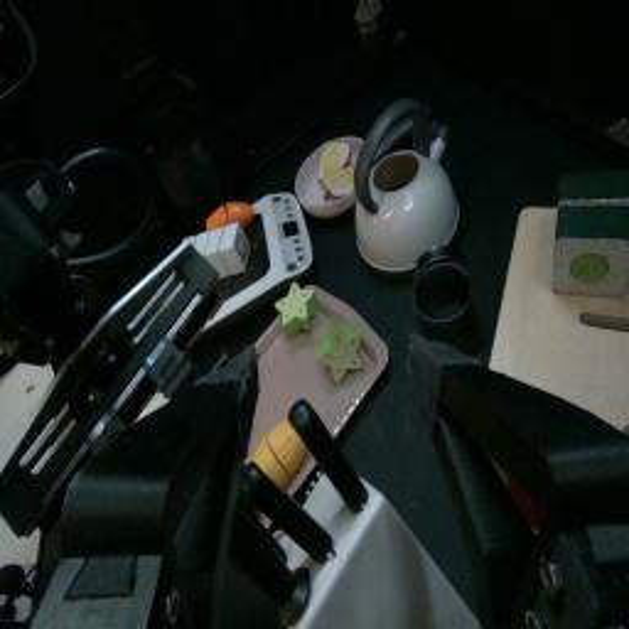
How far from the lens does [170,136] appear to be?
2.063ft

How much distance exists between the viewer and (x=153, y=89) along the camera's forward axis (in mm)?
617

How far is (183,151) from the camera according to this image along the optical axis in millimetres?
631

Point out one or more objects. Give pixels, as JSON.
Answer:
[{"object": "kettle", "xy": [401, 202]}, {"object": "block", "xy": [229, 251]}, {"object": "wooden board", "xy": [571, 308]}]

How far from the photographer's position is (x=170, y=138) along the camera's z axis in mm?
629

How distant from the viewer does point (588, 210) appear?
0.338 metres
